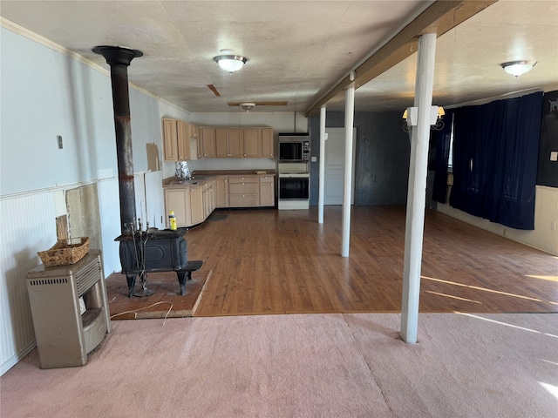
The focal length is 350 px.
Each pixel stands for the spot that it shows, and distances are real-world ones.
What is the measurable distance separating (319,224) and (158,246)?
13.1 feet

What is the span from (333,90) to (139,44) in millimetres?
2859

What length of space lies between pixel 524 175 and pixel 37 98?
632 centimetres

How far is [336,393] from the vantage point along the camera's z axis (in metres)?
2.14

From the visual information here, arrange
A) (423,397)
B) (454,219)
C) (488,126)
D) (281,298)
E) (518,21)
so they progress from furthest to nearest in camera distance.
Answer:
(454,219)
(488,126)
(281,298)
(518,21)
(423,397)

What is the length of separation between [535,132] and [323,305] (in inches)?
173

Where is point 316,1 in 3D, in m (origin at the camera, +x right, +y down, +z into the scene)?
(0.23, -1.31, 2.18)

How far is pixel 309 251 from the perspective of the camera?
507 centimetres

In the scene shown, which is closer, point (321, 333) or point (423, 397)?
point (423, 397)

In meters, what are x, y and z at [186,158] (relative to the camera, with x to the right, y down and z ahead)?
(-1.86, -1.00, 6.91)

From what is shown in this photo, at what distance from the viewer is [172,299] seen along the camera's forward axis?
10.8ft

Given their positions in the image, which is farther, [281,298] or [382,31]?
[281,298]

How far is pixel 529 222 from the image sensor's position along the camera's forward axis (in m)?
5.38

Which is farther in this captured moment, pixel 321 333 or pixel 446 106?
pixel 446 106

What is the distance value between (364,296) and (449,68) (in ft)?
9.22

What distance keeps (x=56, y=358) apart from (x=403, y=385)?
7.71ft

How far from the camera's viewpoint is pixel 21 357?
2.51 meters

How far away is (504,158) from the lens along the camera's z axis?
5.74 metres

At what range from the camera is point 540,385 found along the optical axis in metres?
2.21

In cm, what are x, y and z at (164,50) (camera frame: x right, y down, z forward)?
(-106, -147, 320)

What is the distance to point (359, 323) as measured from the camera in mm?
2969

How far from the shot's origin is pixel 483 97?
6254 millimetres

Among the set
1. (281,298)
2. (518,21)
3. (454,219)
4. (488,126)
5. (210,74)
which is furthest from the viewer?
(454,219)
